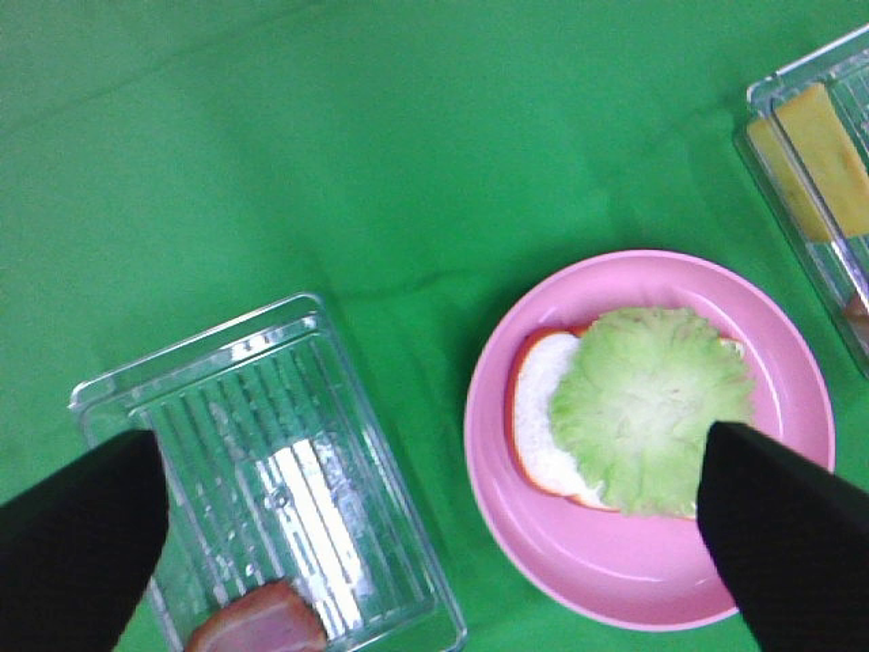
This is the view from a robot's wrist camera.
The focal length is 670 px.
Operator: Measuring the bacon at (269, 618)'s sideways offset from the gripper along the camera's left-to-right axis, is it positive or negative? Return JSON.
Robot: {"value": "negative"}
Operator: Suppose a half-photo thumbnail must include the bacon at (269, 618). Which half, left or right, should it show? Return JSON.
Robot: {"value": "left"}
